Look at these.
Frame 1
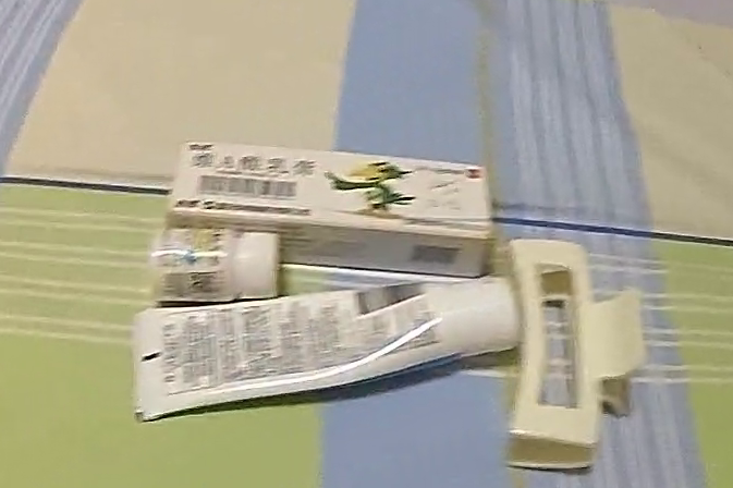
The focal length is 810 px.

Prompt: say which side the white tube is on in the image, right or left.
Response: Left.

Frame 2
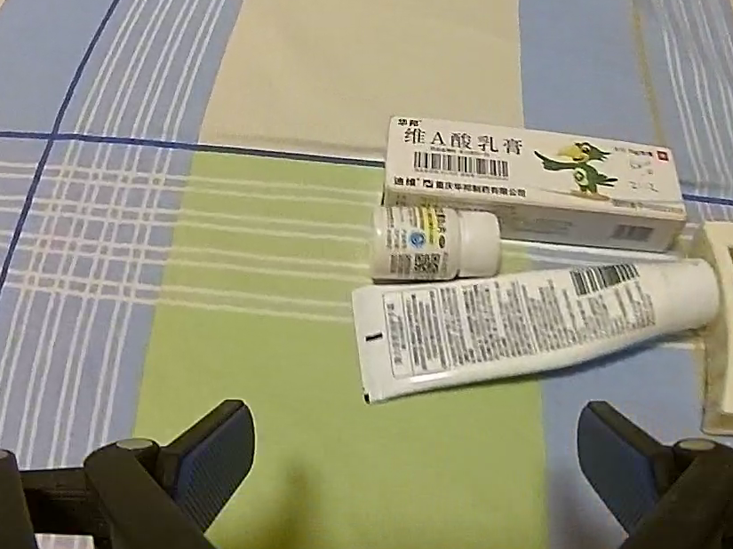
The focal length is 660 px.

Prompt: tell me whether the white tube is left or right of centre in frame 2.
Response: Right.

